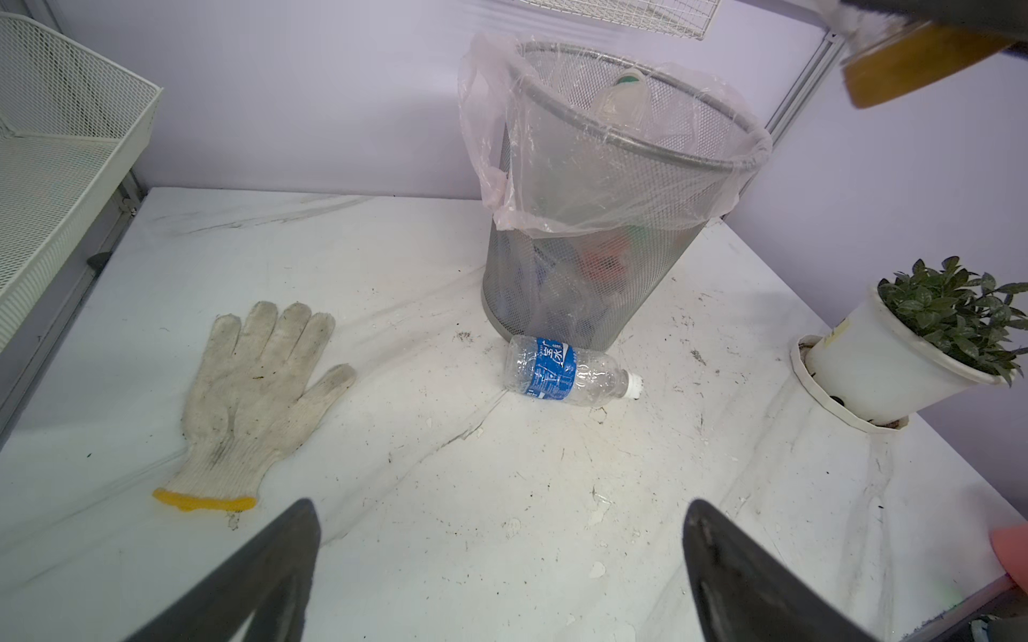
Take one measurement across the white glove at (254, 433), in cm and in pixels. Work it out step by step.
Real span: about 21.9 cm
Edge pixels: (227, 510), (301, 303)
Span in pixels = sqrt((301 - 227)^2 + (510 - 303)^2) = 220 px
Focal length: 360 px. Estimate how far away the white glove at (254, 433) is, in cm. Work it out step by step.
Distance from the camera = focal length * real span / span in pixels = 360 * 21.9 / 220 = 35.8 cm
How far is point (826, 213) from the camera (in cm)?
73.4
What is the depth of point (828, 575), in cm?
37.6
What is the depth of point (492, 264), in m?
0.456
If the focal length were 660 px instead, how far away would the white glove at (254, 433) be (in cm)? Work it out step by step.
Distance from the camera = focal length * real span / span in pixels = 660 * 21.9 / 220 = 65.7 cm
